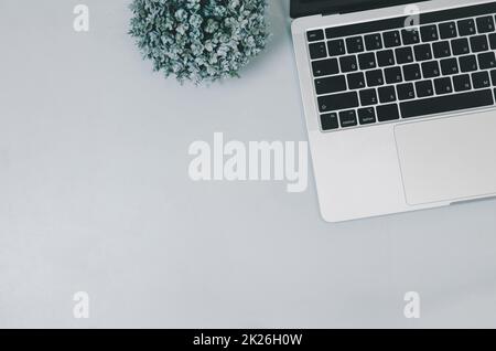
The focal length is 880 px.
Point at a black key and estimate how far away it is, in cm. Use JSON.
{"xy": [337, 102], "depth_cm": 89.6}
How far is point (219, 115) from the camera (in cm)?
92.9
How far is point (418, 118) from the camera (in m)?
0.899
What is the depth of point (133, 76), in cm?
93.3
